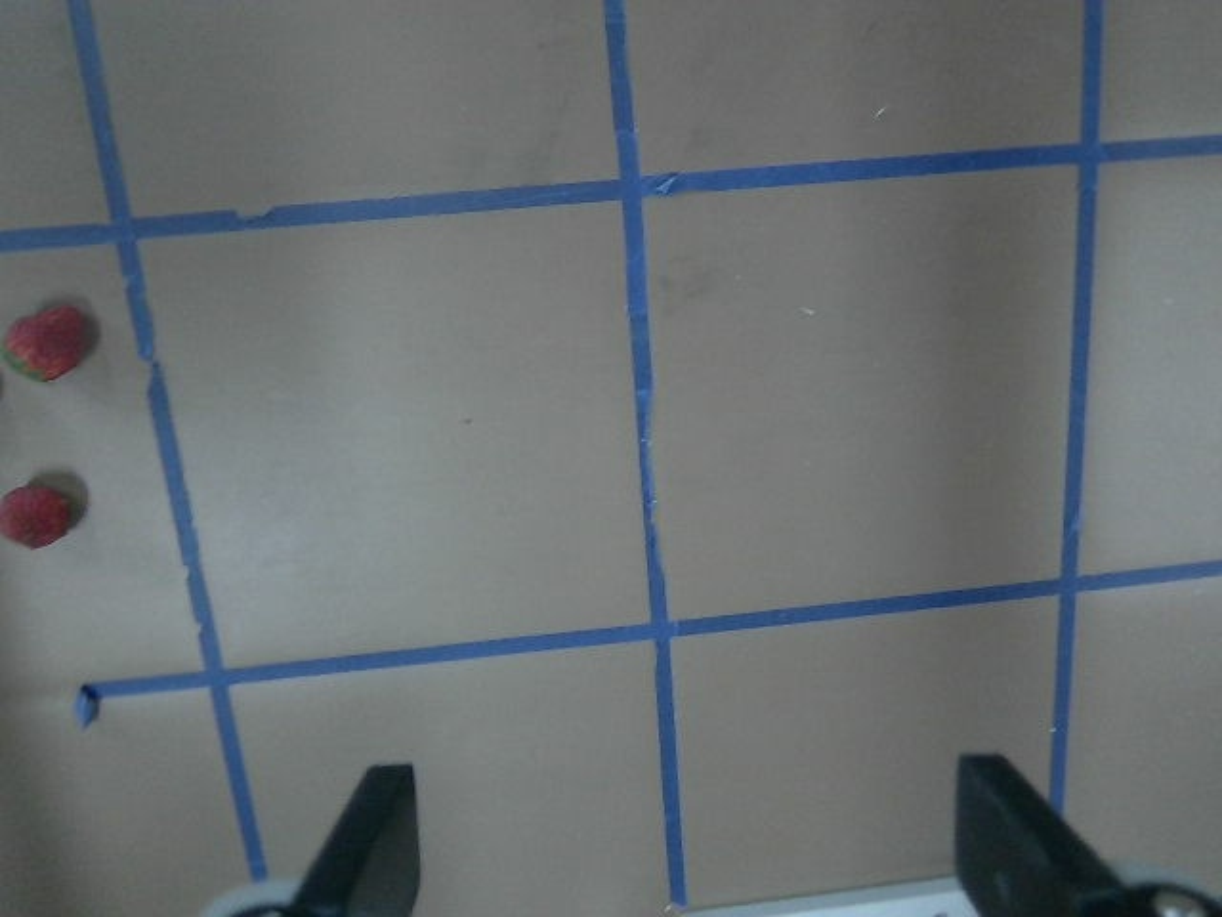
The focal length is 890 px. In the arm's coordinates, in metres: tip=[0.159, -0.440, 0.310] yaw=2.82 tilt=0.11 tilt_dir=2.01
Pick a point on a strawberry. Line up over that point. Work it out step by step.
Strawberry: at (44, 342)
Spot straight below the gripper: (597, 463)
Error right in the image ≈ -0.254 m
Error up in the image ≈ 0.072 m
Image right, in the arm's axes = (cos(yaw), sin(yaw)) = (cos(2.82), sin(2.82)) = (-0.949, 0.316)
Image up, in the arm's axes = (-sin(yaw), cos(yaw)) = (-0.316, -0.949)
Move = error right × image right + error up × image up = -0.254 × (-0.949, 0.316) + 0.072 × (-0.316, -0.949) = (0.218, -0.149) m
New position = tip + move = (0.159, -0.440) + (0.218, -0.149) = (0.377, -0.589) m
Distance to move = √(0.218² + (-0.149)²) = 0.264 m
Lined up already (within 0.02 m)? 0.264 ≥ 0.02, so no
